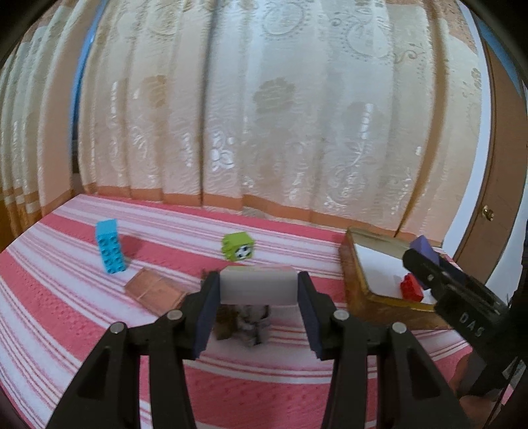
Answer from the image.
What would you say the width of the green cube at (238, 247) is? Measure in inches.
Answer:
around 2.0 inches
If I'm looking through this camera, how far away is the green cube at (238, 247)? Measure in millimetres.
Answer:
around 294 millimetres
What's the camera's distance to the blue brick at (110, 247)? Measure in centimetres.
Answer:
around 20.6 centimetres
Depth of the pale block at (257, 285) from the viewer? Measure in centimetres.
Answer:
around 11.2 centimetres
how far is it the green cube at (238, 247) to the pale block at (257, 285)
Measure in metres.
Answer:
around 0.183 metres
